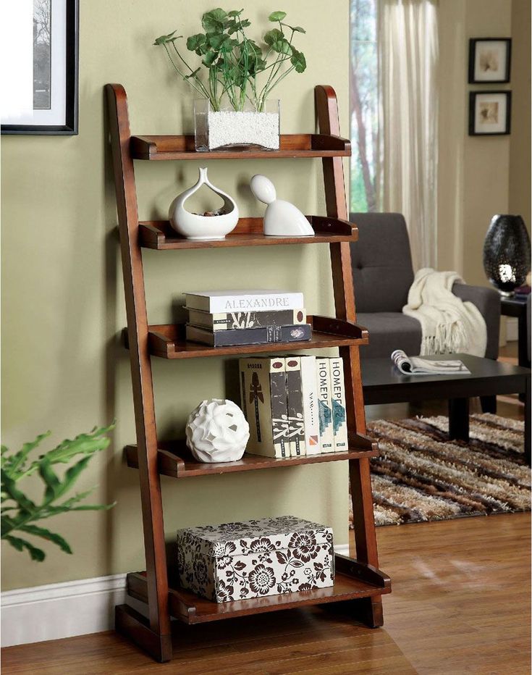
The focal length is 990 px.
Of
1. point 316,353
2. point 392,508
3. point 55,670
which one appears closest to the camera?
point 55,670

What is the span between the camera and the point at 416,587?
9.60 feet

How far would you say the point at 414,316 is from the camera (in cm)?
557

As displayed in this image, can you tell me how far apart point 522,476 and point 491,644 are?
1.66 m

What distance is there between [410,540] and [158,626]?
3.97 feet

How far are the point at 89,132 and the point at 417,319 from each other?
10.8ft

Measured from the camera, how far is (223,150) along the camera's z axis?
97.9 inches

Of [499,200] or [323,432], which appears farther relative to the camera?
[499,200]

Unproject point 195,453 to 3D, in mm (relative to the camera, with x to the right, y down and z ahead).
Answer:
(-176, 288, 2467)

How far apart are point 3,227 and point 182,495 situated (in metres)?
0.86

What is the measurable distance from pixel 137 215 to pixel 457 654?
1334mm

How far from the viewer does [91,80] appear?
2475 millimetres

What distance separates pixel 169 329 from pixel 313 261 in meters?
0.47

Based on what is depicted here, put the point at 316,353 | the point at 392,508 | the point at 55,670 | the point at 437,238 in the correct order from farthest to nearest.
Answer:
the point at 437,238 → the point at 392,508 → the point at 316,353 → the point at 55,670

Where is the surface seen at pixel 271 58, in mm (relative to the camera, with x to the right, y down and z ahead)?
(15, -744, 2650)

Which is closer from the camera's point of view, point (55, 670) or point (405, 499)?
point (55, 670)

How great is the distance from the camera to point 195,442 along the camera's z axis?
2451mm

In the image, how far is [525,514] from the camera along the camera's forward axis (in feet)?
12.0

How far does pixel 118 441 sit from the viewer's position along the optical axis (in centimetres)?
262

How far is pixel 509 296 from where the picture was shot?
20.3 feet

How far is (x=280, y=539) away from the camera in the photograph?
100 inches

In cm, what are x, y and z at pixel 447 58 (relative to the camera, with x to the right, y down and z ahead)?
(138, -212, 757)

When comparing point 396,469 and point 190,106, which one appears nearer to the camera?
point 190,106
